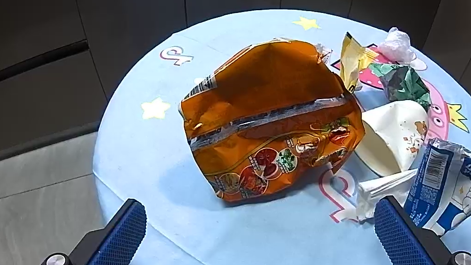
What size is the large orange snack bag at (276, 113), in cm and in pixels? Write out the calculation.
Physical span ≈ 14.5 cm
Edges: (189, 144), (346, 89)
Span in the image = √((346 - 189)² + (144 - 89)²) = 166 px
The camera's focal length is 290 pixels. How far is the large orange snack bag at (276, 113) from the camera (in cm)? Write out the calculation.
Distance = focal length × physical span / span in the image = 290 × 14.5 / 166 = 25.3 cm
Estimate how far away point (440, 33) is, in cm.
135.1
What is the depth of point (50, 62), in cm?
72.3
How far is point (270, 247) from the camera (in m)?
0.227
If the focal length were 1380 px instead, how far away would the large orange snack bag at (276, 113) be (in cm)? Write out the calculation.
Distance = focal length × physical span / span in the image = 1380 × 14.5 / 166 = 120.5 cm
